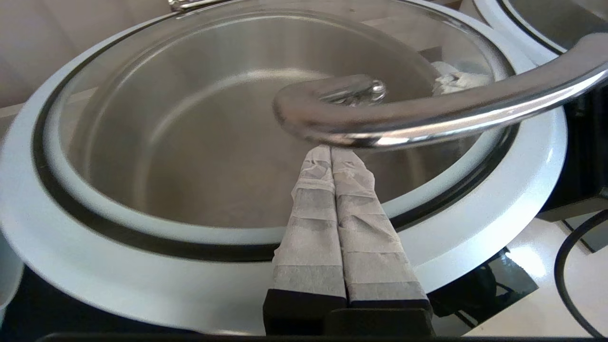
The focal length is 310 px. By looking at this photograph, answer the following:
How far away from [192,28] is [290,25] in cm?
9.6

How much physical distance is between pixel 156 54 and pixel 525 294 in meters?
0.439

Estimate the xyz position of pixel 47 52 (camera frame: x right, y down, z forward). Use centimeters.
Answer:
(-28.9, -13.9, 35.0)

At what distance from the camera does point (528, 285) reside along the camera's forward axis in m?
0.329

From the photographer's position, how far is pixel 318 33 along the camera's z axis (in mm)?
317

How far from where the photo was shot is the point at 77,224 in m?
0.142

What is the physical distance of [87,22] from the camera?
0.341 meters

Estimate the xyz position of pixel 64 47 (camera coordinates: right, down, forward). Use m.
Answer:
(-0.271, -0.146, 0.352)

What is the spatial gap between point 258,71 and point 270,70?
1.3 centimetres

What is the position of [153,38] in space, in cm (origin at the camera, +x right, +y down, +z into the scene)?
(-13.8, -12.7, 28.5)

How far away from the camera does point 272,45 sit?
0.322 m

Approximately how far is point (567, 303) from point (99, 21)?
1.907 ft

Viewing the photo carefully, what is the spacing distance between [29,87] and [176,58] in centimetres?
22.2

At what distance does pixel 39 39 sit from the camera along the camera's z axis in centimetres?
33.7

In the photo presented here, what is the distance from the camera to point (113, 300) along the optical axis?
0.121 m

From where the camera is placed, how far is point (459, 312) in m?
0.312

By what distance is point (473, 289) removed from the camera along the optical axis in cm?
32.3

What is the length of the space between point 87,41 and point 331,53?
0.279m
